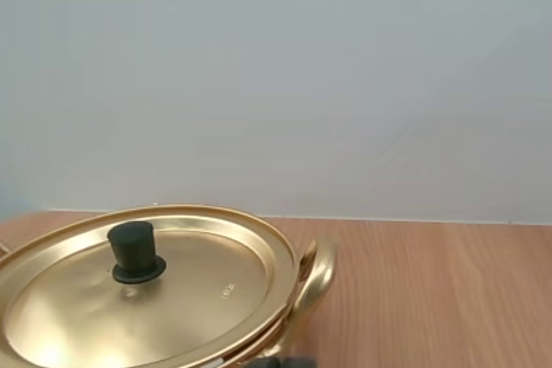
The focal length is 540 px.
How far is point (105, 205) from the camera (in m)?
0.508
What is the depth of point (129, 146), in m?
0.474
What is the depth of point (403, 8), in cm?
40.2
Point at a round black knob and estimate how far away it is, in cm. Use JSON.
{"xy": [140, 265], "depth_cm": 26.6}
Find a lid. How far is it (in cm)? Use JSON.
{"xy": [128, 300], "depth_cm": 25.0}
